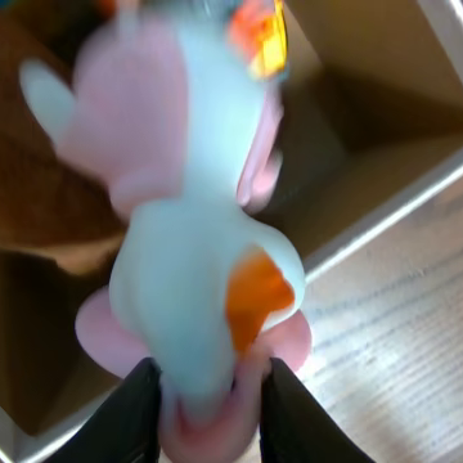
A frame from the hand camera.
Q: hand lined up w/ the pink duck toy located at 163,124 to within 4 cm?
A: No
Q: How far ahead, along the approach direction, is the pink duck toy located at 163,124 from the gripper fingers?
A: About 2.4 cm
